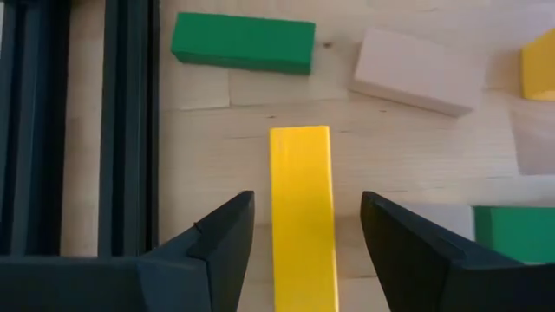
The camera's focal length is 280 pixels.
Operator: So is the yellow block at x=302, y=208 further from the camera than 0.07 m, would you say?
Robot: Yep.
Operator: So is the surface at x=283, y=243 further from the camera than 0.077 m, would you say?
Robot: Yep.
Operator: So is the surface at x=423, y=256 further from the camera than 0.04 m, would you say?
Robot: Yep.
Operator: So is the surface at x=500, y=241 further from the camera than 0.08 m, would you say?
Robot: Yep.
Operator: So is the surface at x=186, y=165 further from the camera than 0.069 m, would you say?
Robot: Yep.
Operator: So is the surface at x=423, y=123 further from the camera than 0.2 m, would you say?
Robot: Nope.
